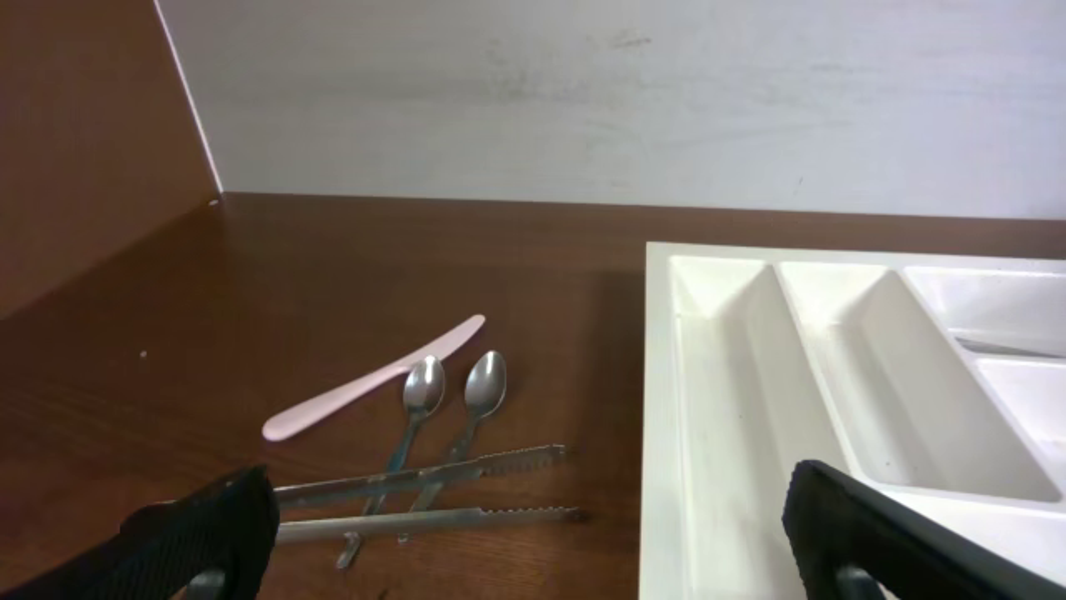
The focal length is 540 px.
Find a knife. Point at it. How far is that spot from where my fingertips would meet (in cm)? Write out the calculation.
Where the fingertips would meet: at (529, 493), depth ≈ 9.5 cm
Knife: at (293, 419), depth ≈ 34.6 cm
Forward = object depth - fingertip depth = 34.6 - 9.5 = 25.1 cm
Right of the fingertips ≈ -15.4 cm
Down from the fingertips ≈ 4.2 cm
Distance = √(forward² + right² + down²) = √(25.1² + (-15.4)² + 4.2²) = 29.7 cm
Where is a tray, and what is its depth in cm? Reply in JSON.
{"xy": [808, 364], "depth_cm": 30.4}
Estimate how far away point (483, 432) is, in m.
0.333
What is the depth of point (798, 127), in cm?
53.4
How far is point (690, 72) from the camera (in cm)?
52.5
